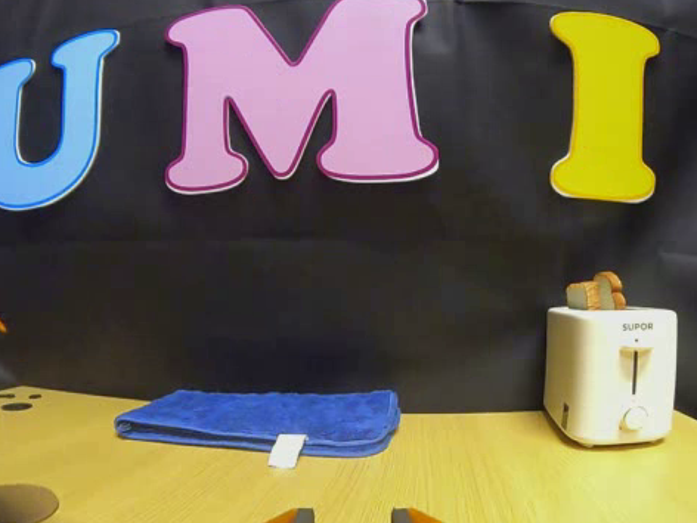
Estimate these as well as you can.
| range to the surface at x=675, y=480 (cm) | 32.0 |
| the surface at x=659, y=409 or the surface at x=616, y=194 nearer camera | surface at x=659, y=409 |
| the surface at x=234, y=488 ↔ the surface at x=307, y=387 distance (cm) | 29.8 |
